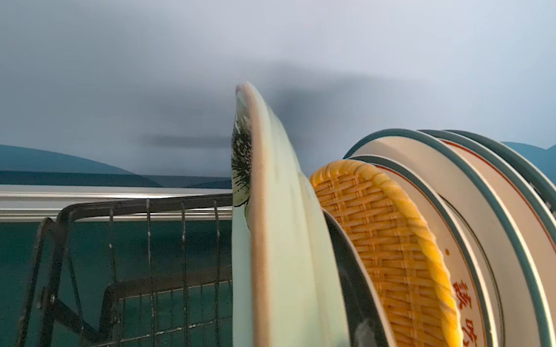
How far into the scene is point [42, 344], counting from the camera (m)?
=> 0.201 metres.
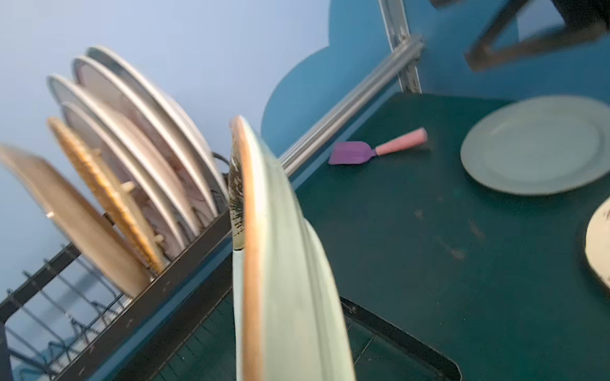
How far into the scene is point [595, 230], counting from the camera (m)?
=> 0.397 metres.
